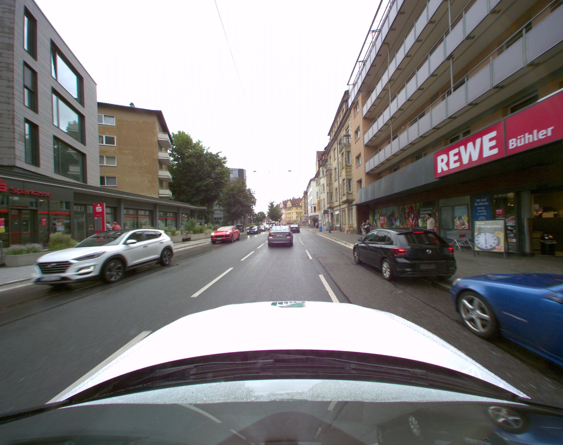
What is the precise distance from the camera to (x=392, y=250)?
18.3 feet

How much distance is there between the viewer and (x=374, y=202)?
20.9m

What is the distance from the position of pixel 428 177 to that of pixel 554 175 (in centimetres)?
373

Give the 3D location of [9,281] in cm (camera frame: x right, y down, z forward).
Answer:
(-866, 187, 659)

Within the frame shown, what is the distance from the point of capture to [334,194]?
35208 millimetres

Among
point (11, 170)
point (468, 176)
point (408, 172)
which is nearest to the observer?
point (468, 176)

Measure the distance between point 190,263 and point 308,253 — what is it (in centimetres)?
556

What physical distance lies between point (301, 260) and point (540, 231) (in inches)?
421

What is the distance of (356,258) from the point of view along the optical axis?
8.52 metres

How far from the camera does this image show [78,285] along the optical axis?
19.9 feet

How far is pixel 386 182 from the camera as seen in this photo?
14.2m

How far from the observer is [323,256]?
9828 mm

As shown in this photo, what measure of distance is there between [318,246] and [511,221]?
8.75m

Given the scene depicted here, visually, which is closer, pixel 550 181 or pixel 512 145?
pixel 512 145

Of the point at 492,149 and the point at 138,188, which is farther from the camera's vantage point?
the point at 138,188

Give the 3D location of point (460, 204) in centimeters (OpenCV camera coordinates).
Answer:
(863, -80, 1040)

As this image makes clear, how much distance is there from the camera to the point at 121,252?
665cm

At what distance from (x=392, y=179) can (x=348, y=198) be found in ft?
38.1

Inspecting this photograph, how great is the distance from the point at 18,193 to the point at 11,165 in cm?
224

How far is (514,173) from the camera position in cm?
779

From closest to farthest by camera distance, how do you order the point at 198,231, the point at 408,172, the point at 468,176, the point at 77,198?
the point at 468,176 → the point at 408,172 → the point at 77,198 → the point at 198,231

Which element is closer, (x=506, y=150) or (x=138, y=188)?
(x=506, y=150)

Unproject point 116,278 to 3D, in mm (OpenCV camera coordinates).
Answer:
(-5243, 1749, 6523)
